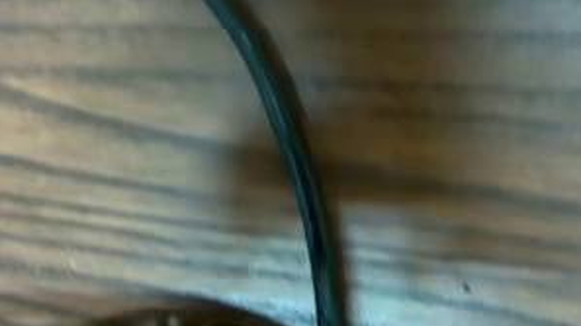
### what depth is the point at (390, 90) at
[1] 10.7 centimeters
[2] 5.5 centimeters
1

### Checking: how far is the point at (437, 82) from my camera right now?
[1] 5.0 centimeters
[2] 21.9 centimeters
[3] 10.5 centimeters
3

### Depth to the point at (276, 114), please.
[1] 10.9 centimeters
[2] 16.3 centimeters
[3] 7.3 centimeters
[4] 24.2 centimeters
1

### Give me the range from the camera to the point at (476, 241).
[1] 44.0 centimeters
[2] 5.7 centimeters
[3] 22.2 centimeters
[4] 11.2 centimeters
4

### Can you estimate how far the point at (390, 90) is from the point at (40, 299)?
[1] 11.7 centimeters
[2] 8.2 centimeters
2

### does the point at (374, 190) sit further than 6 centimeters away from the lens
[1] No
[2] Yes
2

